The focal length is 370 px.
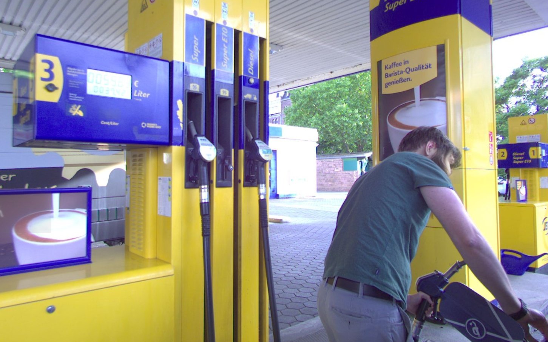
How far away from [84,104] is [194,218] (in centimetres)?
1126

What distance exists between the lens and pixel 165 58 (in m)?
1.35

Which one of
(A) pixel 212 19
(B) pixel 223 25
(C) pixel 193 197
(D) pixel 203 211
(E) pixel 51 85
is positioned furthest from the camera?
(C) pixel 193 197

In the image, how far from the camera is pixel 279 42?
1881 mm

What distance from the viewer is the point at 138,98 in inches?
51.1

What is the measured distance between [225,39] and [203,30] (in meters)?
0.12

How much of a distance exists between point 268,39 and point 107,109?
784 mm

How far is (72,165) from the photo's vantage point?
4672 millimetres

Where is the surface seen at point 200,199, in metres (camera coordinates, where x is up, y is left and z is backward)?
(-1.50, 3.95, -20.04)

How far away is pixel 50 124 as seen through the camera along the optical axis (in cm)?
121

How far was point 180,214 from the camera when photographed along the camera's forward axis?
13303mm

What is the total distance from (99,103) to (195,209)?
14.5 metres

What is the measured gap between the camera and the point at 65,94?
1.15m

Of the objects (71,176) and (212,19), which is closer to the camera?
(212,19)

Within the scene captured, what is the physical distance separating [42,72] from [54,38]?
0.43 feet

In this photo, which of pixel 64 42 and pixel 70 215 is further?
pixel 70 215

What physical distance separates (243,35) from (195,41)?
247 millimetres

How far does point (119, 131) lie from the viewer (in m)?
1.46

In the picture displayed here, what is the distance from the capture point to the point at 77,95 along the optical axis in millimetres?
1346

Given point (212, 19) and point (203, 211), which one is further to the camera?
point (203, 211)

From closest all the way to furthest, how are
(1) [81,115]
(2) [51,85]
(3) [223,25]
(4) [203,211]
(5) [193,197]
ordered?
(1) [81,115] < (2) [51,85] < (3) [223,25] < (4) [203,211] < (5) [193,197]

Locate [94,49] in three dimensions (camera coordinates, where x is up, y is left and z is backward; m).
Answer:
(0.39, 0.60, -1.20)

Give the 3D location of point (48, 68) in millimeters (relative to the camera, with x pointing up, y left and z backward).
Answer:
(354, 804, -1273)
